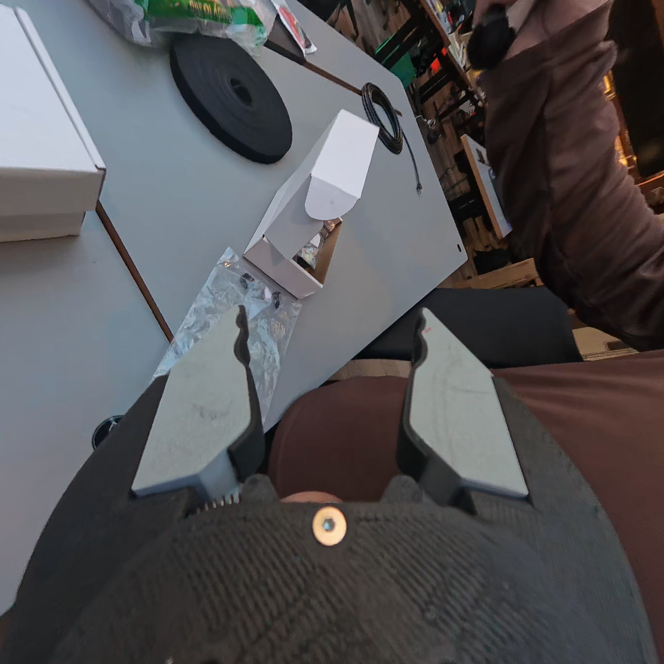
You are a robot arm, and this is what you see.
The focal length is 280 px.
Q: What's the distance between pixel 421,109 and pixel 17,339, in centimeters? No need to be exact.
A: ~518 cm.
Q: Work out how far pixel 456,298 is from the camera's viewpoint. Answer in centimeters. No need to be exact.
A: ~74 cm.
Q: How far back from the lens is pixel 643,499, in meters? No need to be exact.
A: ~0.16 m.
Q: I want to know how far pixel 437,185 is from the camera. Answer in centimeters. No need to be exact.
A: ~113 cm.
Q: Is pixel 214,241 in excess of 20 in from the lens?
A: Nope.
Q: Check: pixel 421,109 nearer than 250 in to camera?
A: Yep.
